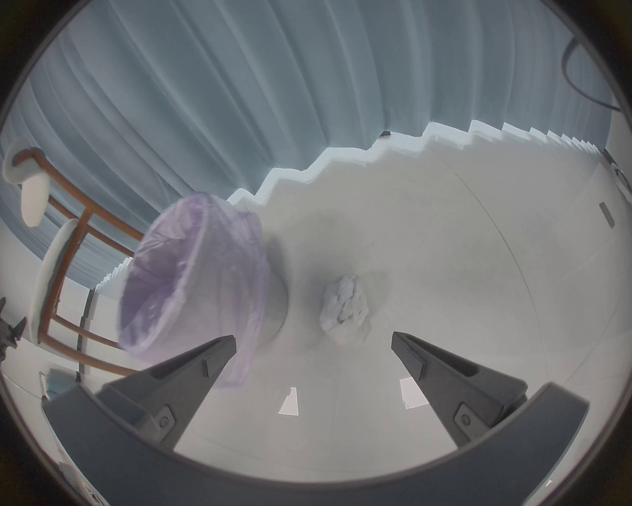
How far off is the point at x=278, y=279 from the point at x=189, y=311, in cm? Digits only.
25

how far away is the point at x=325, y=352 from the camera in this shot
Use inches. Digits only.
11

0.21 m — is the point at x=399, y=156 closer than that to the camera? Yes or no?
No

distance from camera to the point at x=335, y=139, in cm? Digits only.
48

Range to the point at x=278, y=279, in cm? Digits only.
37

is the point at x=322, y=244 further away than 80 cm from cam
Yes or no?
No

